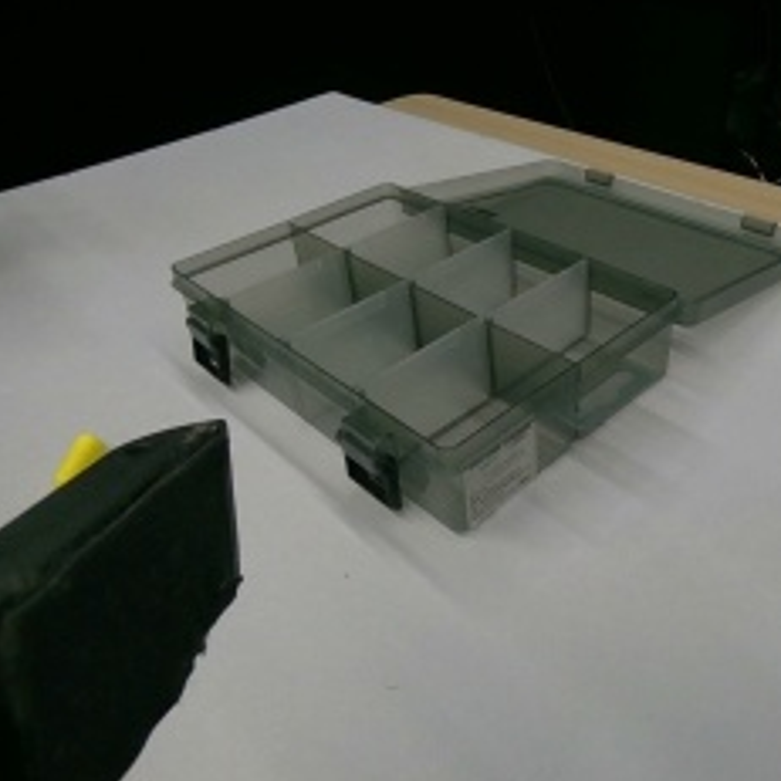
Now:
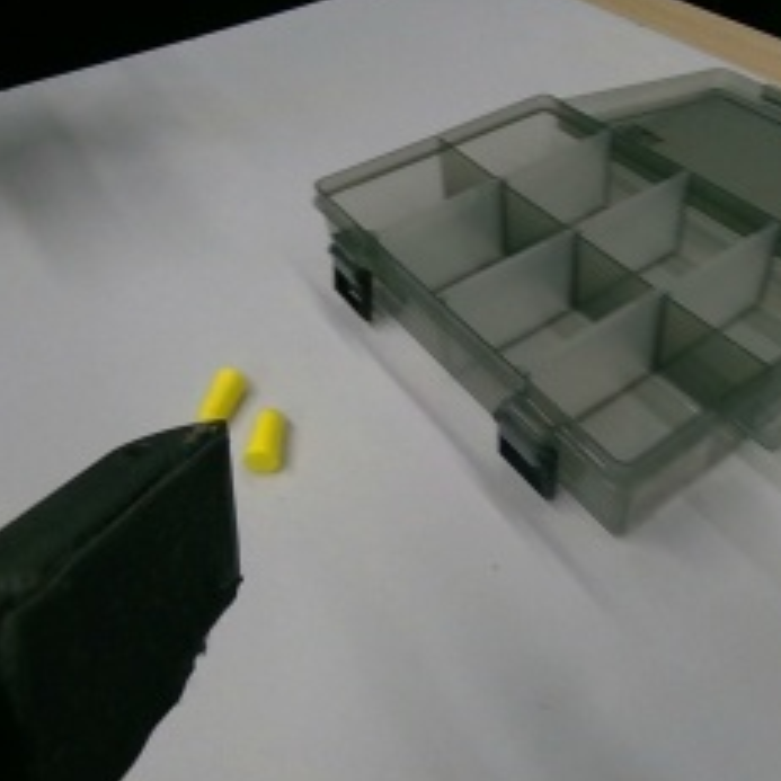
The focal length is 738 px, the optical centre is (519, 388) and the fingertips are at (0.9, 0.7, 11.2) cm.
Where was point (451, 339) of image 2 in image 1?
[297, 379]
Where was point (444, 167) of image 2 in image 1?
[297, 248]
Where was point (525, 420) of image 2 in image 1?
[364, 435]
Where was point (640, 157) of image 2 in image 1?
[475, 226]
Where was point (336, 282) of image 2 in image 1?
[195, 353]
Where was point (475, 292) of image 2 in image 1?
[319, 337]
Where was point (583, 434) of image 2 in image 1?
[411, 432]
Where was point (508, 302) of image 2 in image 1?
[353, 347]
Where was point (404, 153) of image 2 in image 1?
[257, 238]
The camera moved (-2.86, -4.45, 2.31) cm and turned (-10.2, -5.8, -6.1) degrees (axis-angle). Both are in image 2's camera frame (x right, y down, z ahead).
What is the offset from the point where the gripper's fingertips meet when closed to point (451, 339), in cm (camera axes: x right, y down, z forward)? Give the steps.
Match in image 1: (297, 379)
Lens distortion: small
With the camera's turn undone = (297, 379) rotated by (10.2, 5.8, 6.1) degrees = (382, 228)
Disparity in y = 228 - 339 = -111 px
Pixels from centre = 228 - 388 = -160 px
Depth = (focal length × move down - pixels from centre × move ahead) / disparity = (738 × (-4.45) - (-160) × 2.31) / (-111) = (-3284.1 - (-369.6)) / (-111) = -2914.5 / (-111) = 26.3 cm
Right of the camera = (x - centre x) × depth / focal length = (451 - 519) × 26.3 / 738 = -2.4 cm
Down from the camera = (y - centre y) × depth / focal length = (339 - 388) × 26.3 / 738 = -1.7 cm
From the fingertips = (right, down, depth) - fingertips = (-2.4, -1.7, 26.3) - (0.9, 0.7, 11.2) = (-3.3, -2.4, 15.1) cm
Between the fingers? no
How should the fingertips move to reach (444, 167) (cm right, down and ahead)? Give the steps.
Match in image 1: (297, 248)
Lens distortion: small
With the camera's turn undone = (297, 248) rotated by (10.2, 5.8, 6.1) degrees = (390, 91)
Disparity in y = 91 - 167 = -76 px
Pixels from centre = 91 - 388 = -297 px
Depth = (focal length × move down - pixels from centre × move ahead) / disparity = (738 × (-4.45) - (-297) × 2.31) / (-76) = (-3284.1 - (-686.07)) / (-76) = -2598.03 / (-76) = 34.2 cm
Right of the camera = (x - centre x) × depth / focal length = (444 - 519) × 34.2 / 738 = -3.5 cm
Down from the camera = (y - centre y) × depth / focal length = (167 - 388) × 34.2 / 738 = -10.2 cm
From the fingertips = (right, down, depth) - fingertips = (-3.5, -10.2, 34.2) - (0.9, 0.7, 11.2) = (-4.4, -10.9, 23.0) cm
Between the fingers? no
